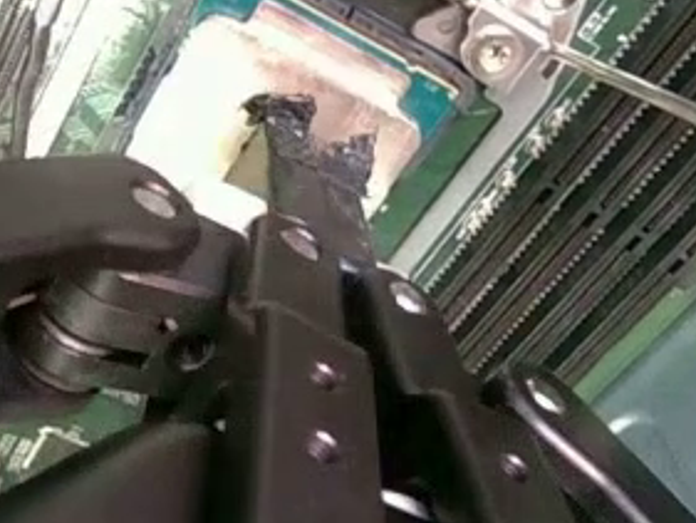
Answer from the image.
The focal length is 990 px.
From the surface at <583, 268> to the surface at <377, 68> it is 6.0 centimeters.
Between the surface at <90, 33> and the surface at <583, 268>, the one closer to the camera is the surface at <90, 33>.
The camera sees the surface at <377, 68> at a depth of 16.1 centimeters.
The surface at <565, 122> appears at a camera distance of 17.5 centimeters.
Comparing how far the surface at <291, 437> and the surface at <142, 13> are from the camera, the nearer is the surface at <291, 437>.
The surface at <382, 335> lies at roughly 11.8 centimeters from the camera.
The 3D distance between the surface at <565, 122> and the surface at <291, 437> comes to 11.0 centimeters.
